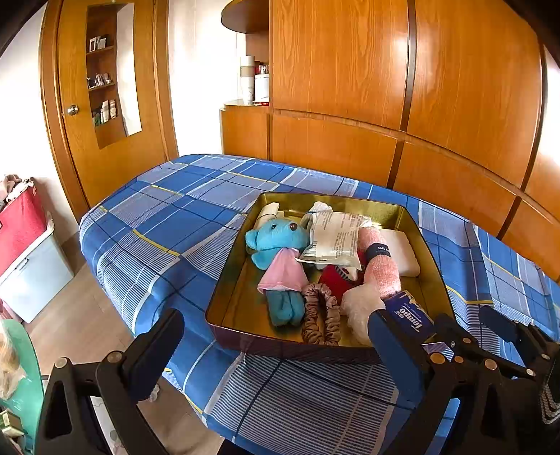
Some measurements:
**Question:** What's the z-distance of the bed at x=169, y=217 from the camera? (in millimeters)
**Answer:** 412 millimetres.

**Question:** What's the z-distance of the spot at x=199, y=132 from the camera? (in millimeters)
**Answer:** 1469 millimetres.

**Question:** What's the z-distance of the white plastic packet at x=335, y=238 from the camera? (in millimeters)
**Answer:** 263 millimetres.

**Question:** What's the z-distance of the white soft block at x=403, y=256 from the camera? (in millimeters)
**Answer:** 296 millimetres.

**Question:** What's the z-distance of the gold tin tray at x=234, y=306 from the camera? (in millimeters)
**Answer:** 253 millimetres.

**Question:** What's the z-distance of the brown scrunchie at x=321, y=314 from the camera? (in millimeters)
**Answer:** 236 millimetres.

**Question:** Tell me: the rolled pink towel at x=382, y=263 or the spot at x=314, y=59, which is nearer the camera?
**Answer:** The rolled pink towel at x=382, y=263.

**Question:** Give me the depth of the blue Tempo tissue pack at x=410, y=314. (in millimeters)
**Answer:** 205 millimetres.

